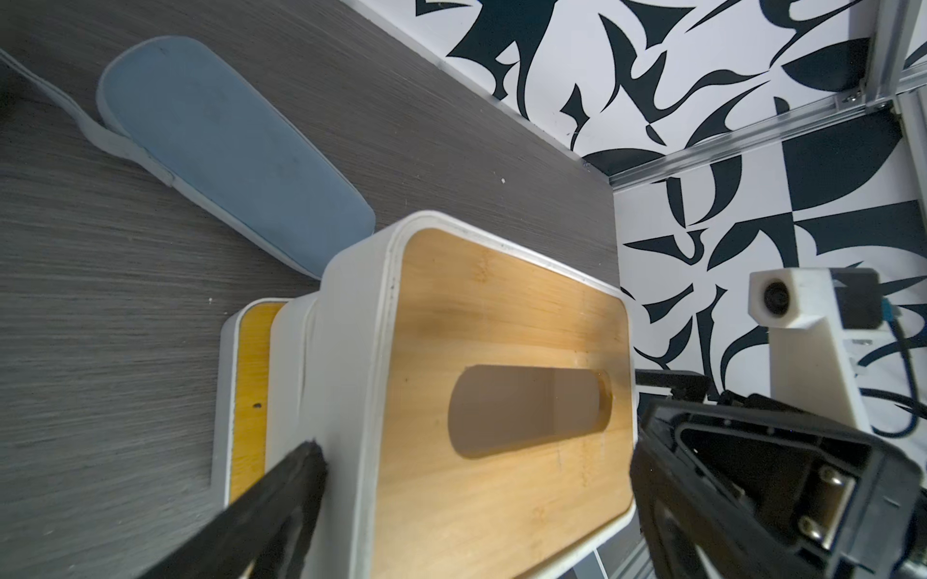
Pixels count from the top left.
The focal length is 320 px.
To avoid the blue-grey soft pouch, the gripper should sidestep right.
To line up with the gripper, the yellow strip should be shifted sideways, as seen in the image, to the right.
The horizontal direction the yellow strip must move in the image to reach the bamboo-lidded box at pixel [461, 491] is right.
